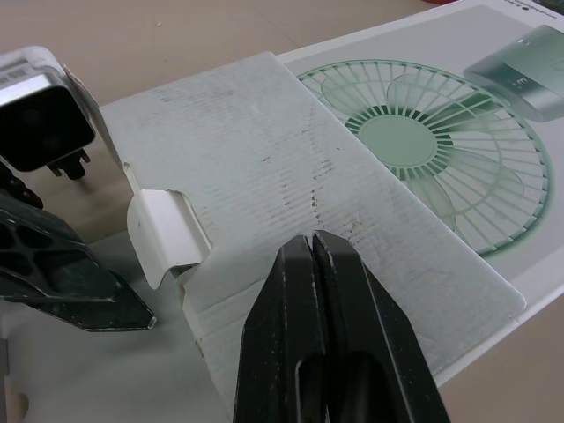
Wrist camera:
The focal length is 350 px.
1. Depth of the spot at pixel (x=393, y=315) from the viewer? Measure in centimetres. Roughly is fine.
7 cm
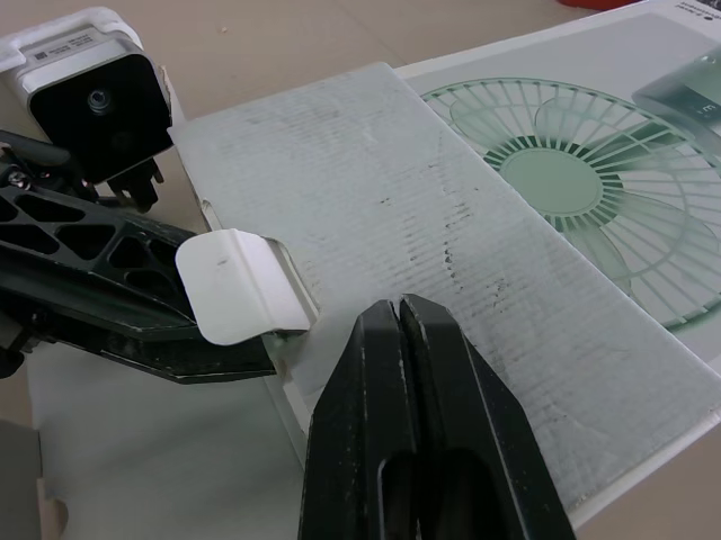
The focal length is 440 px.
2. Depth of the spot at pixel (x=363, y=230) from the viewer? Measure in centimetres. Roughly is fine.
12 cm
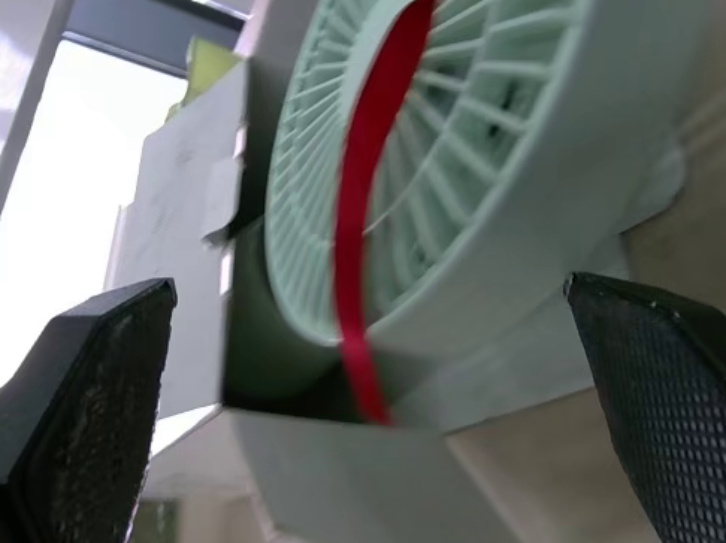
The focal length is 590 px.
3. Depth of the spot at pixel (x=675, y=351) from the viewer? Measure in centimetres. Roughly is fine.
7 cm
